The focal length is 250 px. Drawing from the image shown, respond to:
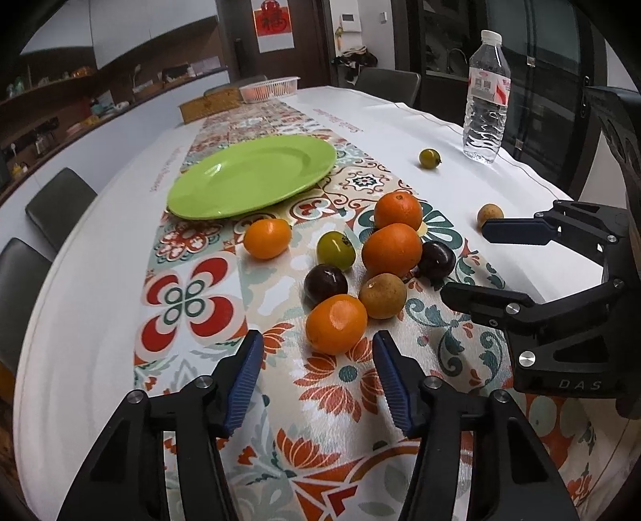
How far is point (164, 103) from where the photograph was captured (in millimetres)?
1261

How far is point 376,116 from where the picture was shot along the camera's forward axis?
0.467 meters

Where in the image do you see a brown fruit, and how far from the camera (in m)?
(382,295), 0.131 m

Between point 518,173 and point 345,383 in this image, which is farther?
point 518,173

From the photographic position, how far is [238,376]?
0.270ft

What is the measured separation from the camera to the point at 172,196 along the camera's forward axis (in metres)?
0.257

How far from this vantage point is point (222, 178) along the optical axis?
29.6cm

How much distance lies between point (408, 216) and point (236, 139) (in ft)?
1.406

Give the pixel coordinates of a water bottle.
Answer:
(486, 98)

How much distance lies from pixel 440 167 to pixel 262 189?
23.2cm

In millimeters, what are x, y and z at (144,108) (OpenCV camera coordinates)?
(-1320, -1251, 1212)

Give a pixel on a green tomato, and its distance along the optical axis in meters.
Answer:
(335,249), 0.160 meters

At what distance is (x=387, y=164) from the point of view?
287 mm

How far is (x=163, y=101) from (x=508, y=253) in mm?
2137

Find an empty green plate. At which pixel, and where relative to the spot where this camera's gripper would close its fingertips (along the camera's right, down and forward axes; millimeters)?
(252, 176), offset (-82, -155, 156)

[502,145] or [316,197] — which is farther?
[502,145]

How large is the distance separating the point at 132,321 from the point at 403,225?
0.225 metres

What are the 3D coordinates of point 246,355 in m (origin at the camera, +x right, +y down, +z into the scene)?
(-0.030, 0.035, 0.096)

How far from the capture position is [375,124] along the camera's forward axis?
415mm

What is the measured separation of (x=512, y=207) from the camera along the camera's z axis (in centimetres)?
21.6

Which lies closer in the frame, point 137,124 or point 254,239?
point 254,239
